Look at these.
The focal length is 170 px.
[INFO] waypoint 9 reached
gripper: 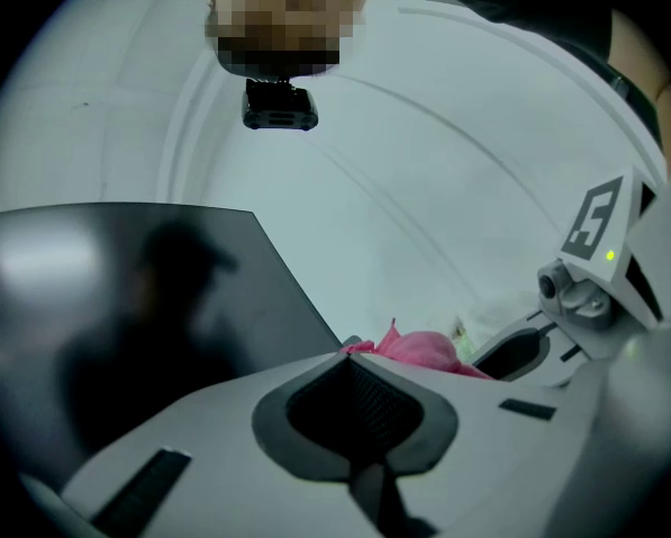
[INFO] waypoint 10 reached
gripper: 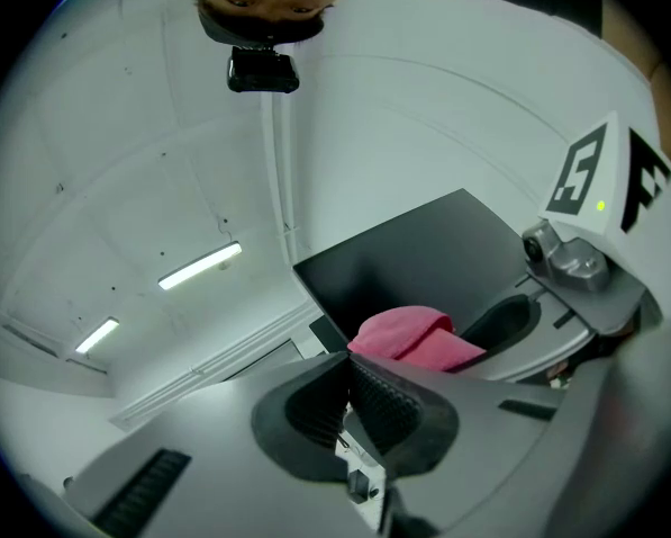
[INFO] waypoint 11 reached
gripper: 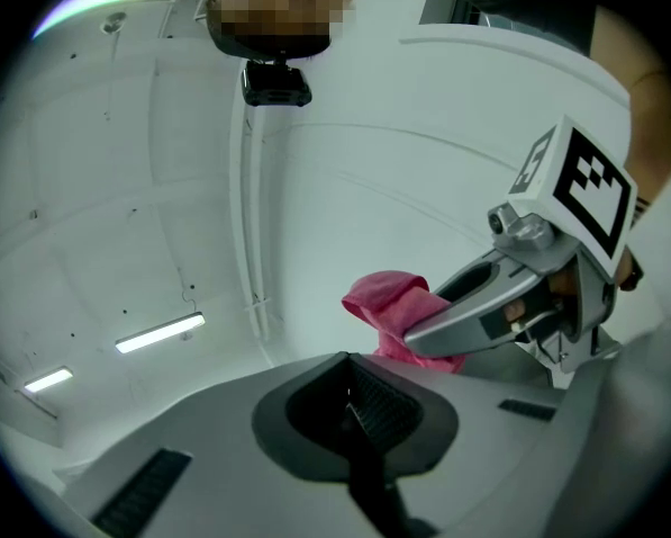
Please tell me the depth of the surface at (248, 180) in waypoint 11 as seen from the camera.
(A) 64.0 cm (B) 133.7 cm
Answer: B
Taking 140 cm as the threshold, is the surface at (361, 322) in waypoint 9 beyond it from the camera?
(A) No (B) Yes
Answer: A
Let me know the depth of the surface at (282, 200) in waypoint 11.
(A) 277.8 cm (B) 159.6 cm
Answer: B
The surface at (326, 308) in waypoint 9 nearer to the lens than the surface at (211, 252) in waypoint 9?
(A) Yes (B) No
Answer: B
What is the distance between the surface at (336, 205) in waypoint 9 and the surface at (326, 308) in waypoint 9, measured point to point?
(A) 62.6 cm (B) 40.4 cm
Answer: B
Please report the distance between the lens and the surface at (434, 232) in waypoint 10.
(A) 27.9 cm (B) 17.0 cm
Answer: A
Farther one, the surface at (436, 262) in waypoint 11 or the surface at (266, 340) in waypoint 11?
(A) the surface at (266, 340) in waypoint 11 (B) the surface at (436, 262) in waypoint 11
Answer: A
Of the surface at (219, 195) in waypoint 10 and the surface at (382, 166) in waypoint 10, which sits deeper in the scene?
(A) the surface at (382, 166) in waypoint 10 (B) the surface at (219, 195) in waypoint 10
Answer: B
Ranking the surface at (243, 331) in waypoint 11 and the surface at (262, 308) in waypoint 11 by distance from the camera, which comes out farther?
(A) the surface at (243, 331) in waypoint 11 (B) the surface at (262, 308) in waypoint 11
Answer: A
